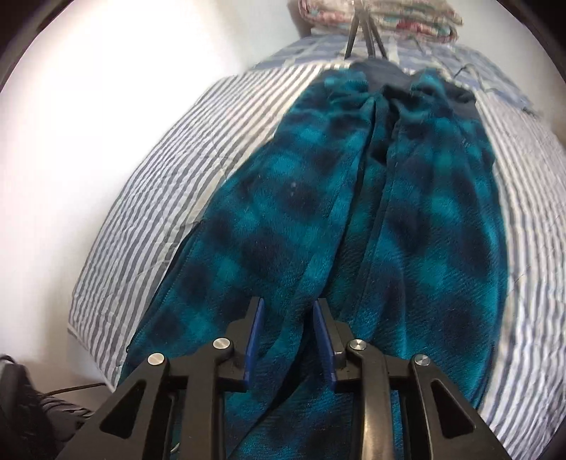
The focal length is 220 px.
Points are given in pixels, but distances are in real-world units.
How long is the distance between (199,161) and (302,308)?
25.5 cm

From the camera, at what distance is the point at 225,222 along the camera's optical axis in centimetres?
16.0

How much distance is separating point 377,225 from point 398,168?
0.06 m

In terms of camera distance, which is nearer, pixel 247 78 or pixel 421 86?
pixel 421 86

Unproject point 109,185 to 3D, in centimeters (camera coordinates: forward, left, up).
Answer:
(32.4, 36.1, 11.7)

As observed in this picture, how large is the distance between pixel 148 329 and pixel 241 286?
8.3 cm

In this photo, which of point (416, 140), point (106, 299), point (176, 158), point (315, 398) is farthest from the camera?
point (176, 158)

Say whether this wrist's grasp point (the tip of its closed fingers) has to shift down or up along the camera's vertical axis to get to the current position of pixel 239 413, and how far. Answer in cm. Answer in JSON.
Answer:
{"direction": "down", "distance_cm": 6.9}

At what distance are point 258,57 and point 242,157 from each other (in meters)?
0.58

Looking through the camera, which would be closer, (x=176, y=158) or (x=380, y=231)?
(x=380, y=231)

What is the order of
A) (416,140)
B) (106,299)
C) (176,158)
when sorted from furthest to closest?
(176,158), (106,299), (416,140)

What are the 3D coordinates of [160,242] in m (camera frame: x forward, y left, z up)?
(0.225, 0.146, 0.000)

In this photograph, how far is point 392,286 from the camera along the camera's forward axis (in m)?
0.11

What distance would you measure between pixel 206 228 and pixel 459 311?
0.618 ft

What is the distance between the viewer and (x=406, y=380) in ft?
0.20

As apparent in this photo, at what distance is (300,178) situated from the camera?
16.7 centimetres

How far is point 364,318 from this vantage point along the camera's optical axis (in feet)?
0.36

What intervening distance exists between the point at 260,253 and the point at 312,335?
2.46 inches

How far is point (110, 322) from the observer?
19.4 centimetres

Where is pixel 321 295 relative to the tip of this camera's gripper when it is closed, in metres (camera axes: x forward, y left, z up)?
(0.002, -0.021, 0.004)

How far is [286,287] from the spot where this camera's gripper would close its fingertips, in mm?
9

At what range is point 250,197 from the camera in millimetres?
166

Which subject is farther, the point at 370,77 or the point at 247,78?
the point at 247,78

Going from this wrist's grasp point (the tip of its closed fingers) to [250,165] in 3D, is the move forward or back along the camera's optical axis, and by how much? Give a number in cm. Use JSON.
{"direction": "forward", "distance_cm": 6.3}

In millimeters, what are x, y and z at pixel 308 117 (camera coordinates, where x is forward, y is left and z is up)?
(202, -25, 134)

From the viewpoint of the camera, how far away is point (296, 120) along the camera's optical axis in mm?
203

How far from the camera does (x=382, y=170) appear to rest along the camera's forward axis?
0.521 ft
